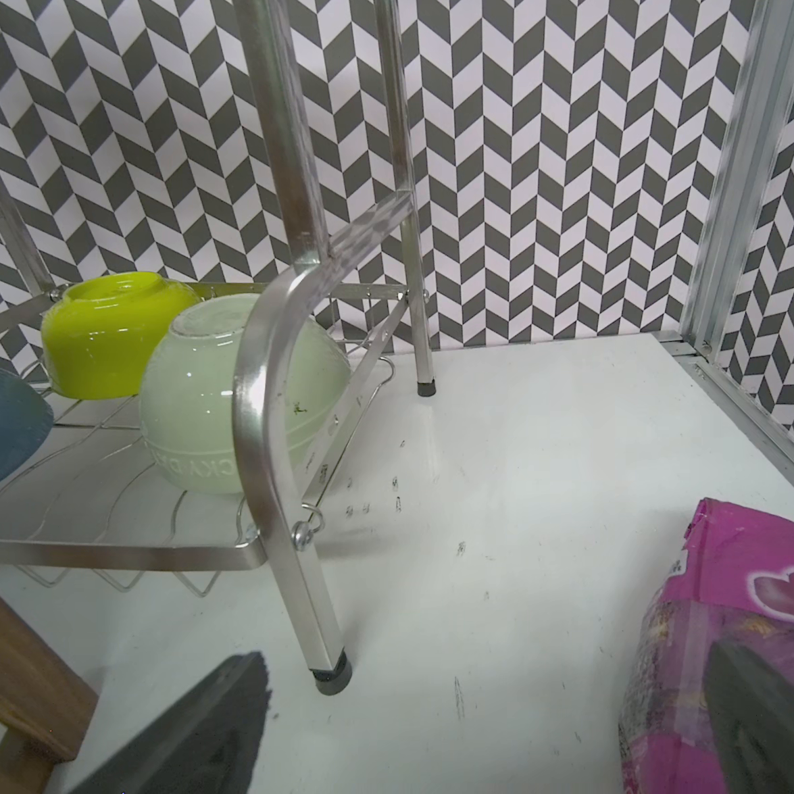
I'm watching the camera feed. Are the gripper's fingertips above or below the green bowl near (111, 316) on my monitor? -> Below
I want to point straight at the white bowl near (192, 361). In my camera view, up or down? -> Up
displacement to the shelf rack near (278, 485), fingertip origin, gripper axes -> Left by 0.059 m; up by 0.000 m; forward by 0.057 m
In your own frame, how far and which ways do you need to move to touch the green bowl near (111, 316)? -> Left by 0.218 m; up by 0.006 m; forward by 0.216 m
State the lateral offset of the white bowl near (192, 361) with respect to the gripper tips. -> Left by 0.122 m
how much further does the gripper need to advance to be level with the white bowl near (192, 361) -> About 0.131 m
